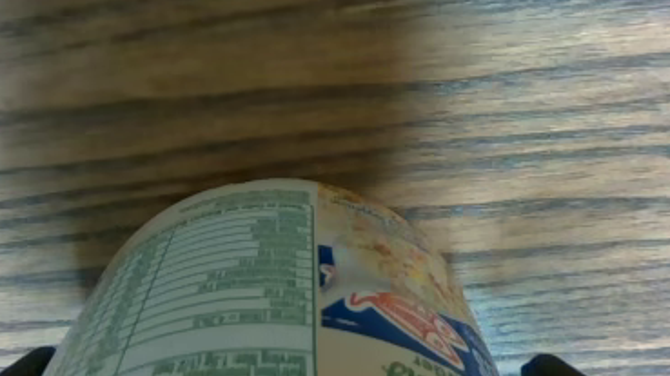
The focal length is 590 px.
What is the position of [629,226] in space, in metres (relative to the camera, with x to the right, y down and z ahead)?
(0.052, 0.007, 0.107)

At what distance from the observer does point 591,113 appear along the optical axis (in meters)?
0.098

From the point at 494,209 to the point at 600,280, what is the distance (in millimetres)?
26

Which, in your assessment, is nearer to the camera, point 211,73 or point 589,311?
point 211,73

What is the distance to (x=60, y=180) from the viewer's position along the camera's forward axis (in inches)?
3.82

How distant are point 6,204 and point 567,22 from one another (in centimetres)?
9.7

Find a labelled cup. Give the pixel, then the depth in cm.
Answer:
(266, 298), 6.9 cm

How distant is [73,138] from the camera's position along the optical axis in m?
0.094

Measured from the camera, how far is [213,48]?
9.0 cm

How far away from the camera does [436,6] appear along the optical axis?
0.089 m

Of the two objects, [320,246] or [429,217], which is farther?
[429,217]

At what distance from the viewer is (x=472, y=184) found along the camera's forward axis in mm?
102

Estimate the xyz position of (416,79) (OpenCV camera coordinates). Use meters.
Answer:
(0.013, -0.017, 0.094)

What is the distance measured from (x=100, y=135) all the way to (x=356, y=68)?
0.043 meters

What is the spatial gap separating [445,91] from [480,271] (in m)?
0.035

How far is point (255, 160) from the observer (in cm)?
9.8

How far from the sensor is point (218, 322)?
0.214 feet

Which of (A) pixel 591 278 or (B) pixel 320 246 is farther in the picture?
(A) pixel 591 278
